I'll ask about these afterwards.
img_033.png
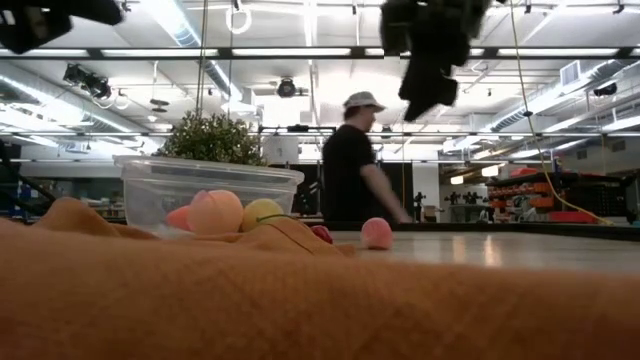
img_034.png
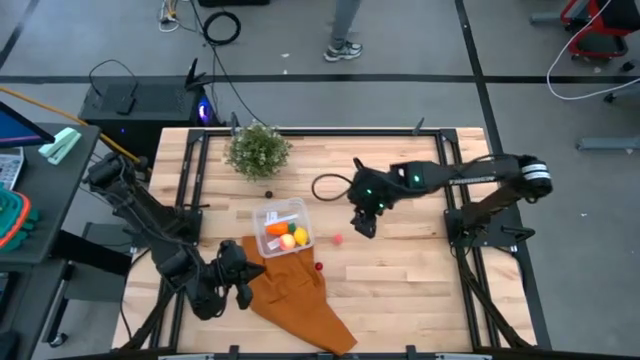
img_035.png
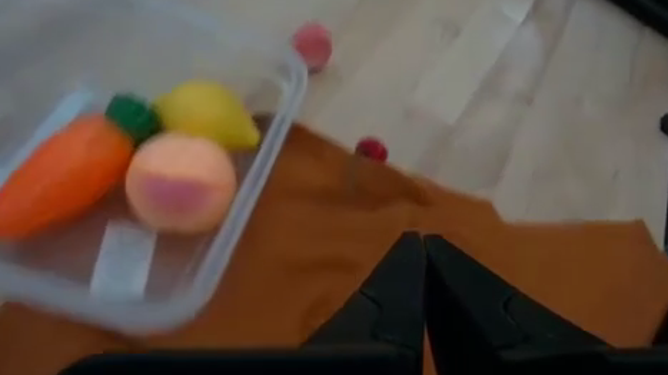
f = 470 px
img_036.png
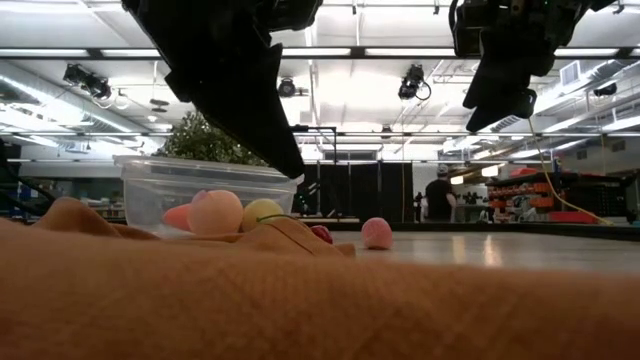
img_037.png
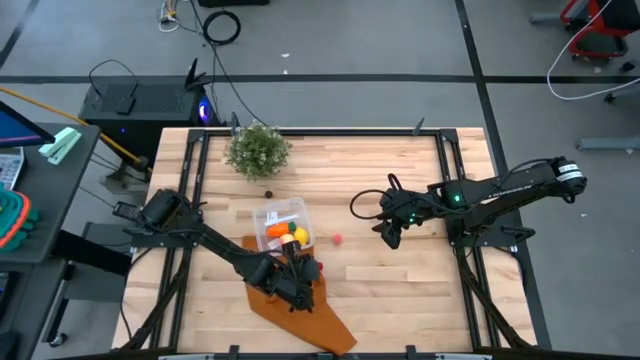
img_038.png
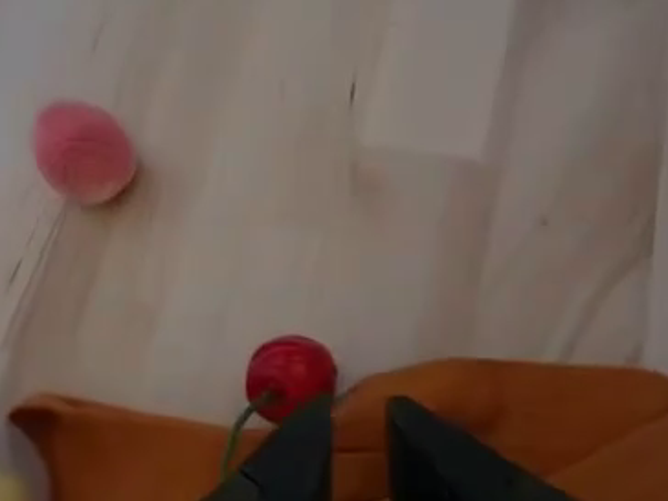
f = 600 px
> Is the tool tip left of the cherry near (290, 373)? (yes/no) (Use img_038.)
No.
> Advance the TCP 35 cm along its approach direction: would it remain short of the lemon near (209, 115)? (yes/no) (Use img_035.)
No.
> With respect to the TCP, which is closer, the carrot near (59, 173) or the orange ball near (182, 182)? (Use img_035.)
The orange ball.
